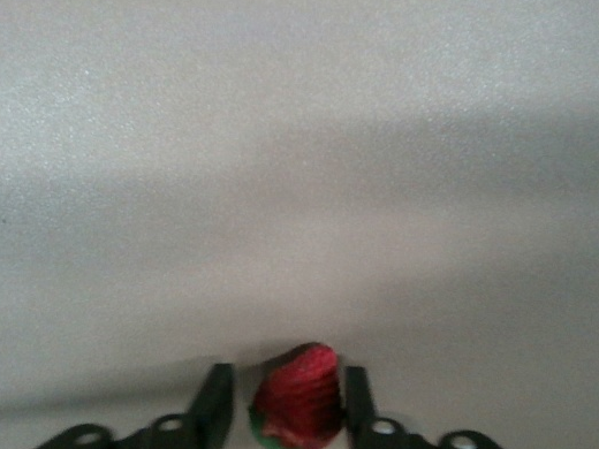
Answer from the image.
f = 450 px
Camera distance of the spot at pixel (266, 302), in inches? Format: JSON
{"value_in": 6.2}

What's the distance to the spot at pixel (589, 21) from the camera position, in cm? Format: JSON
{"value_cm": 14.4}

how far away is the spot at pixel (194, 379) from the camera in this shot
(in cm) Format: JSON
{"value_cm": 16.2}

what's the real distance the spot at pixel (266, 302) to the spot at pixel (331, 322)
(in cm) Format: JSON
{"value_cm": 2.4}

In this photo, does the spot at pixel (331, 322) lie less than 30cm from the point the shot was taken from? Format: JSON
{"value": true}

